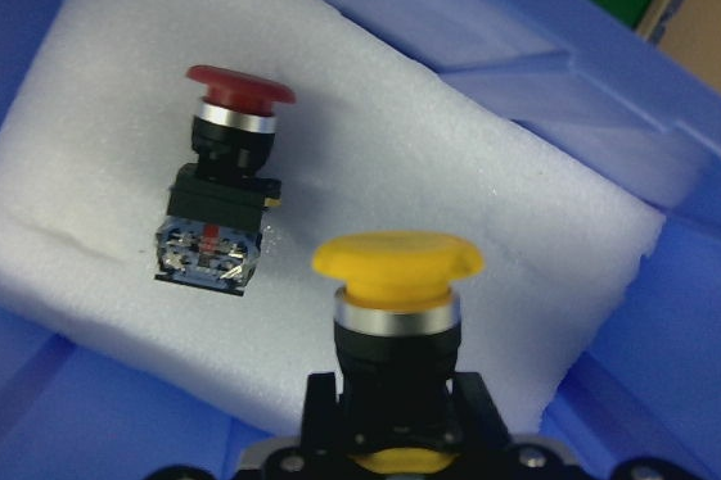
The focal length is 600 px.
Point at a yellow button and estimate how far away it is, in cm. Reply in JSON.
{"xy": [392, 271], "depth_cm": 12.3}
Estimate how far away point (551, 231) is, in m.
0.252
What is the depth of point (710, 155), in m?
0.144
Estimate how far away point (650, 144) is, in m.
0.165
